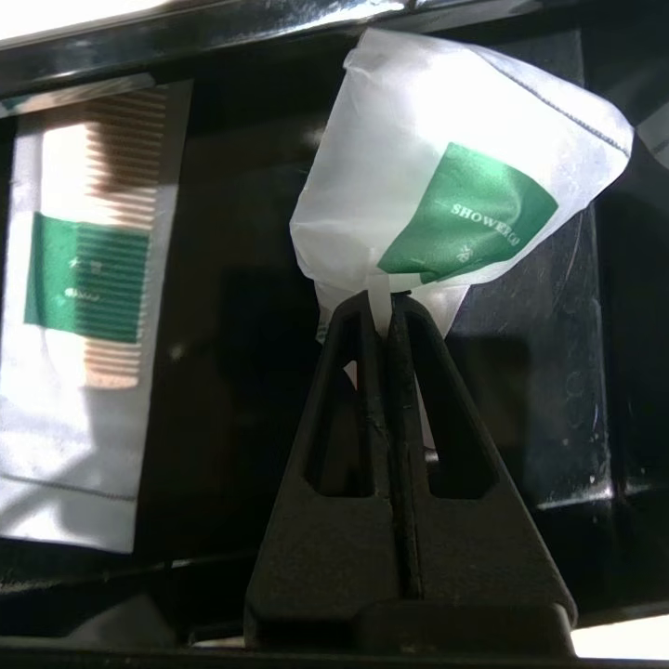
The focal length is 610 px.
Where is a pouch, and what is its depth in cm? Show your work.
Location: (454, 199)
Endpoints: (421, 301), (505, 57)
Size in pixels = √((505 − 421)² + (301 − 57)²) = 258 px
True size ≈ 4.7 cm
Distance from the camera = focal length × true size ÷ size in pixels = 610 × 4.7 ÷ 258 = 11.1 cm
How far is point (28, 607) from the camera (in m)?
0.170
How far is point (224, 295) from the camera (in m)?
0.155
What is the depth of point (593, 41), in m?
0.137
